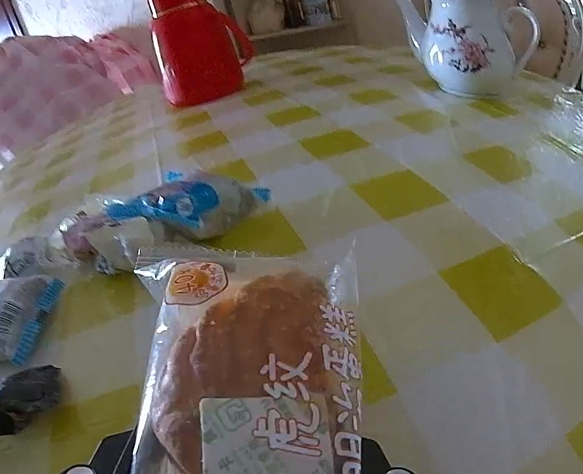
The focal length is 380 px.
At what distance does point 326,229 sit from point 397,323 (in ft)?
0.29

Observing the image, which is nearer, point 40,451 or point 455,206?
point 40,451

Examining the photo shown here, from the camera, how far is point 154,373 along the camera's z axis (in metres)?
0.08

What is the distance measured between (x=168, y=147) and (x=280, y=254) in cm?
28.1

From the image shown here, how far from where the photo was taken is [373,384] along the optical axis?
15.1 centimetres

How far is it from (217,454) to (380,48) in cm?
87.1

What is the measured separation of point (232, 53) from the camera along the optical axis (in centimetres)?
57.6

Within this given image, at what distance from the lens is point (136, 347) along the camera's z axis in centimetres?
18.8

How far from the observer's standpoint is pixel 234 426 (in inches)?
2.87

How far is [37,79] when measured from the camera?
3.176ft

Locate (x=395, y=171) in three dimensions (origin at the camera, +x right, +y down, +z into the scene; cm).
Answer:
(8.3, -5.4, 29.6)

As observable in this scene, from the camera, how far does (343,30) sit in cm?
119.5

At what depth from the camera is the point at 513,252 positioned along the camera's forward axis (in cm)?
20.3

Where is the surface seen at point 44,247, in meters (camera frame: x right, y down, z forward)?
(-0.201, 0.000, 0.266)

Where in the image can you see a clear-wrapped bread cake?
(240,413)

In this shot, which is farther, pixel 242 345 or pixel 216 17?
pixel 216 17

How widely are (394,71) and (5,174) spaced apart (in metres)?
0.76

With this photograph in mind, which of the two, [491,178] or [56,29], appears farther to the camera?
[56,29]
